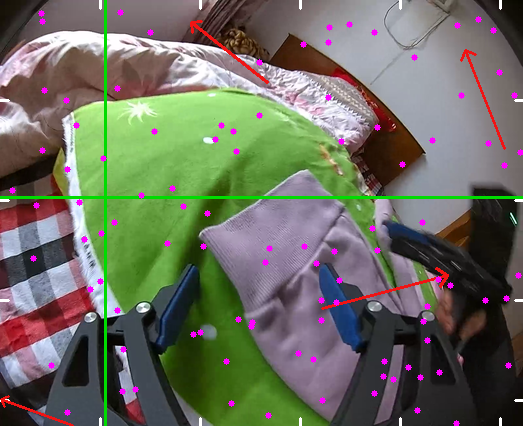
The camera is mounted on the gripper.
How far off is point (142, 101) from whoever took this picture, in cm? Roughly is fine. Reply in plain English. From the lens, point (142, 101) is about 19 centimetres away.
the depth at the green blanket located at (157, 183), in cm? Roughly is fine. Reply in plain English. In camera coordinates, the green blanket located at (157, 183) has a depth of 14 centimetres.
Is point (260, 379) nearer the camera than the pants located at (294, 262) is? yep
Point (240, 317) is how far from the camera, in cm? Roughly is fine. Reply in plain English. Along the camera's viewing axis, point (240, 317) is 12 centimetres out.
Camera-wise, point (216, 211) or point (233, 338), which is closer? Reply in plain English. Checking point (216, 211) against point (233, 338), the one with less depth is point (233, 338).
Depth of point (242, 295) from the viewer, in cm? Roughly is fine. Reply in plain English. In camera coordinates, point (242, 295) has a depth of 12 centimetres.
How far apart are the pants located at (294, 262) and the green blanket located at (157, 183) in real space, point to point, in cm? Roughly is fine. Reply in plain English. As the crow flies, the pants located at (294, 262) to the green blanket located at (157, 183) is 12 centimetres.
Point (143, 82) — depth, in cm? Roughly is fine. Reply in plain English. From the viewpoint of this photo, point (143, 82) is 27 centimetres away.
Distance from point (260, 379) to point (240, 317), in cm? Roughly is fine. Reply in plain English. The real-world distance between point (240, 317) and point (260, 379) is approximately 5 centimetres.
